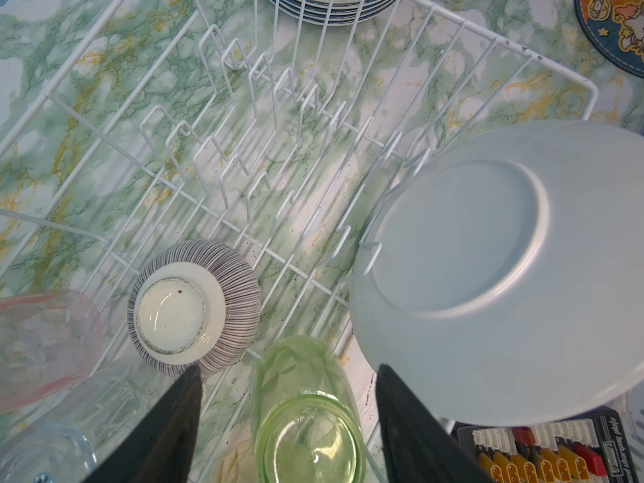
Question: hmm, the striped bowl seen at (x=193, y=301)... left of my hand or right?
(A) left
(B) right
Answer: A

Question: Robot, how far up or down in your own frame do you need to shift to line up with the green tumbler seen at (x=302, y=401)?
(A) 6.7 cm down
(B) 6.7 cm up
Answer: A

Question: By how much should the gripper move forward to bring its tips level with the green tumbler seen at (x=302, y=401)?
(A) 14.3 cm
(B) 7.0 cm
(C) 1.7 cm
(D) 3.5 cm
Answer: D

Question: The striped bowl seen at (x=193, y=301) is how far from the camera?
(A) 11.2 cm
(B) 19.5 cm
(C) 34.1 cm
Answer: B

